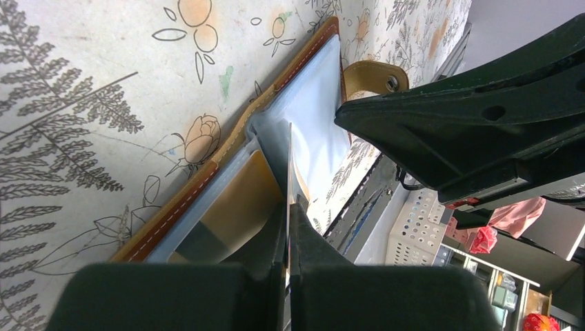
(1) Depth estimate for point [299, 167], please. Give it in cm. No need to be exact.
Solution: 16 cm.
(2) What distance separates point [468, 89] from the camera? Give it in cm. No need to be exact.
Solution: 15 cm.
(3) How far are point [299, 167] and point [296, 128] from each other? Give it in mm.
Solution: 25 mm.
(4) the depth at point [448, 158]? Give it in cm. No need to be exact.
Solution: 17 cm.
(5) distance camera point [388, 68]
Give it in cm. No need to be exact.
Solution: 17 cm.
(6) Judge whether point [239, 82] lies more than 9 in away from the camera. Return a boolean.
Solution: False
